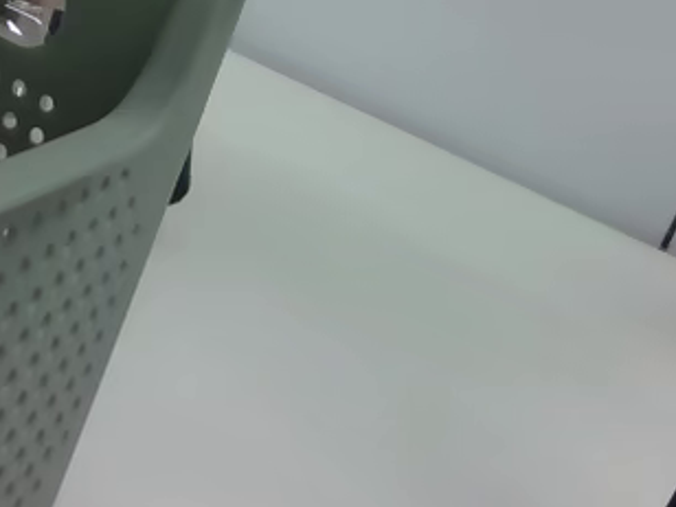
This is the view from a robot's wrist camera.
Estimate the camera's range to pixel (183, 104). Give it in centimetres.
29.3
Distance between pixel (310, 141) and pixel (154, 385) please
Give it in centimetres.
34.0
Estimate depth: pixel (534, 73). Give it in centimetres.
87.0
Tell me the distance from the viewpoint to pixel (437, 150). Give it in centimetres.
87.6
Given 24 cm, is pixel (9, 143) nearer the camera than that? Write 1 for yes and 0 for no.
0
